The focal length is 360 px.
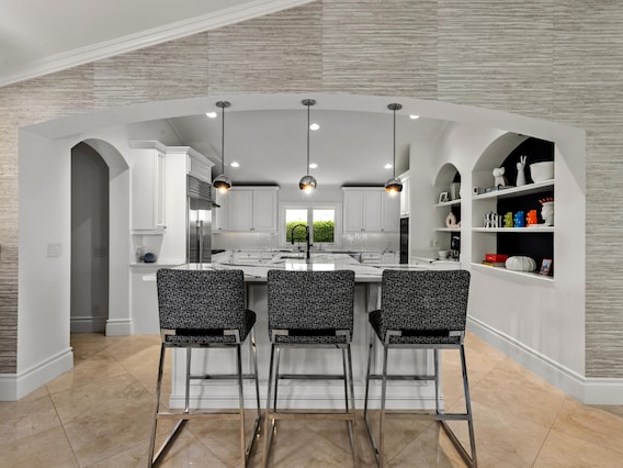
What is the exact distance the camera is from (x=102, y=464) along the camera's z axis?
1975 millimetres

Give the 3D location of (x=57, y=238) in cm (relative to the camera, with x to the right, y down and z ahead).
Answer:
(-221, 4, 319)

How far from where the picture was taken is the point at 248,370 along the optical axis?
259 cm

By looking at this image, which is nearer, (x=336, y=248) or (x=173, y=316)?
(x=173, y=316)

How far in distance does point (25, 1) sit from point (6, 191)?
1.39m

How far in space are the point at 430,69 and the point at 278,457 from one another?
107 inches

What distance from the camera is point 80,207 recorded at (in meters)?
4.51

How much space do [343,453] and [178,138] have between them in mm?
5257

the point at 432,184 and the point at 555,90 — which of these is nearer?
the point at 555,90

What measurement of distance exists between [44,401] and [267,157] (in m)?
5.03

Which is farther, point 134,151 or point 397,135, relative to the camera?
point 397,135

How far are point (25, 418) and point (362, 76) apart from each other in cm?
332

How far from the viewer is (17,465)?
1.97 meters

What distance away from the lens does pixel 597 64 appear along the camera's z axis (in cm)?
266

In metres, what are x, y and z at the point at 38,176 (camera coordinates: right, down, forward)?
(-2.20, -0.47, 2.96)

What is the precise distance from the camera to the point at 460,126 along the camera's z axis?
15.7 feet

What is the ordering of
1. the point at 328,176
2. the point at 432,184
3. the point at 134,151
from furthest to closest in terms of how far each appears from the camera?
the point at 328,176
the point at 432,184
the point at 134,151

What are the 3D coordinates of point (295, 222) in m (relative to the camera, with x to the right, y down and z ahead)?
(-0.35, -0.26, 8.04)

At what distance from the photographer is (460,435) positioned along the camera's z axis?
2.27 meters

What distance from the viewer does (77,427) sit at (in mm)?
2347

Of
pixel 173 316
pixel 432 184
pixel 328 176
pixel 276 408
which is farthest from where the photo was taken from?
pixel 328 176

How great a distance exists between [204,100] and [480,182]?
3345 mm

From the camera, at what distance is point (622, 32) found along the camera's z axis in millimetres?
2654
